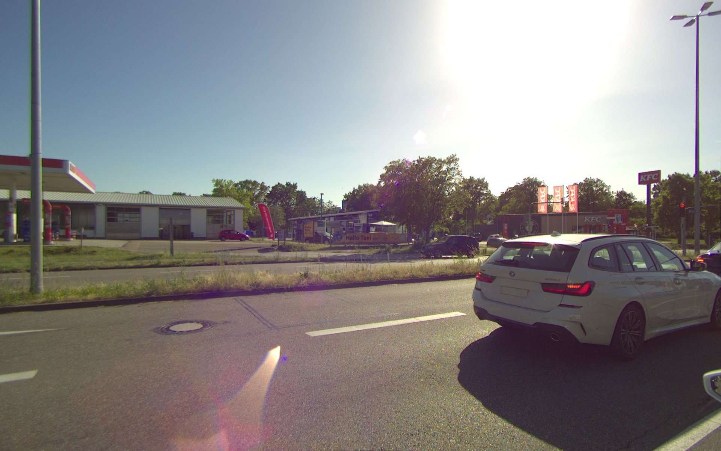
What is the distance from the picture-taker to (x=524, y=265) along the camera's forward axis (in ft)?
15.0

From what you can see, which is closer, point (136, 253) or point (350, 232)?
point (136, 253)

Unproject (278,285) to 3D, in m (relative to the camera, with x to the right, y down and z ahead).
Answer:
(-2.01, 1.31, 8.71)

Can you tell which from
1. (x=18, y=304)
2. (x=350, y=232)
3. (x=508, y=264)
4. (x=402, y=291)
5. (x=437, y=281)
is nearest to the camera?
(x=508, y=264)

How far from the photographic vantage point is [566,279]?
4161 mm

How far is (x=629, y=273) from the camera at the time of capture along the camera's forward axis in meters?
4.56

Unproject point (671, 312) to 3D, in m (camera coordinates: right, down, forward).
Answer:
(4.10, 1.08, 4.92)

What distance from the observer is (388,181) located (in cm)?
3253

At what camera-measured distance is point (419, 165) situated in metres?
32.8

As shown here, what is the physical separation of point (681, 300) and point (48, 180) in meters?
43.9

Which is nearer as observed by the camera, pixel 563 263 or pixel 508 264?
pixel 563 263

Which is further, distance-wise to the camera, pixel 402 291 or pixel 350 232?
pixel 350 232

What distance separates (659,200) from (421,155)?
50.3 meters

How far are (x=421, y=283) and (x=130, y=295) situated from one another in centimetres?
669

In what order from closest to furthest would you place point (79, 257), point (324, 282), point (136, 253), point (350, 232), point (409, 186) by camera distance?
1. point (324, 282)
2. point (79, 257)
3. point (136, 253)
4. point (409, 186)
5. point (350, 232)

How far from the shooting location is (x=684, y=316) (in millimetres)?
5312

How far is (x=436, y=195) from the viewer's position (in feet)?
108

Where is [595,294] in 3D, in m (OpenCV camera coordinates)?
(2.60, 0.71, 4.14)

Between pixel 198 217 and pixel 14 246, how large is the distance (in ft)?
98.3

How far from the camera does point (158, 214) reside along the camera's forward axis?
5063 cm

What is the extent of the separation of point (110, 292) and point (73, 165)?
2814 cm

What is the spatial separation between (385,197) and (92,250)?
22.4m

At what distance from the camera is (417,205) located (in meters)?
31.1
